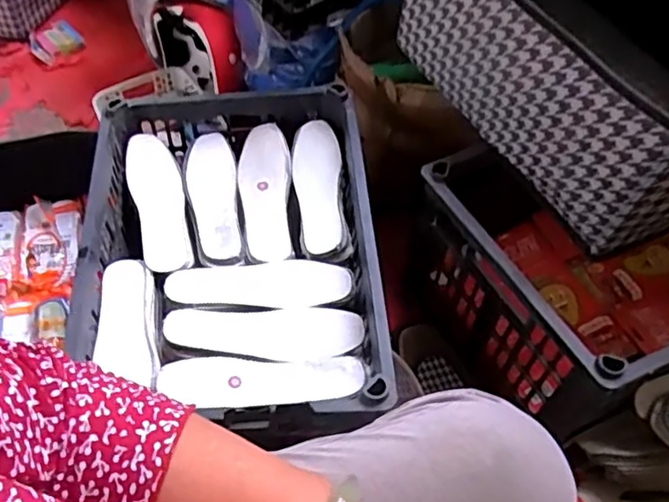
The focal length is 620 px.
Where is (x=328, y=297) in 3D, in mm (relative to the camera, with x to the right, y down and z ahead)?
(-10, 58, 739)

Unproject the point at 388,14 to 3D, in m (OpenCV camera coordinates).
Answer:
(0.072, -0.353, 1.015)

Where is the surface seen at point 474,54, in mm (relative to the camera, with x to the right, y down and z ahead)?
(152, -217, 767)

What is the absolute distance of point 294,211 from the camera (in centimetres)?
85.2

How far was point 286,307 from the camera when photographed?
0.734 meters

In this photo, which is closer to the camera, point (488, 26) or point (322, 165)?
point (488, 26)

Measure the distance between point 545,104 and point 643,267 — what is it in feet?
1.273

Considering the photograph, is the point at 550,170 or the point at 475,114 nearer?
the point at 550,170

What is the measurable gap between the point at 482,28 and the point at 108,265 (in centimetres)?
51.3

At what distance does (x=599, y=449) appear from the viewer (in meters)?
0.799

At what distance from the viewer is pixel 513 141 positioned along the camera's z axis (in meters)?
0.770

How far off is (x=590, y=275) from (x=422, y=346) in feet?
0.868

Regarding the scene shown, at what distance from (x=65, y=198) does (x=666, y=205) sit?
0.891 meters

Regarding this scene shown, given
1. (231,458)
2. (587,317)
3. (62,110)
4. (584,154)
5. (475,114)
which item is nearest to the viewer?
(231,458)

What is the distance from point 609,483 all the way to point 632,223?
33.9 cm

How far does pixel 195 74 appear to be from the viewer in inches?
51.20

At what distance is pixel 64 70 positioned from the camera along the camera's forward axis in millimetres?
1418

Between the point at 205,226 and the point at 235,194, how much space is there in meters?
0.071

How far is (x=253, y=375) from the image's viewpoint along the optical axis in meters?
0.659

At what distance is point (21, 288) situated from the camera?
0.936m

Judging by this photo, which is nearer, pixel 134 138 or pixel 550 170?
pixel 550 170

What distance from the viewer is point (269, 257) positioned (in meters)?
0.783

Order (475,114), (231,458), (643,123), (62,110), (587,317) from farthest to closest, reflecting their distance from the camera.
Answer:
(62,110) > (587,317) > (475,114) > (643,123) > (231,458)
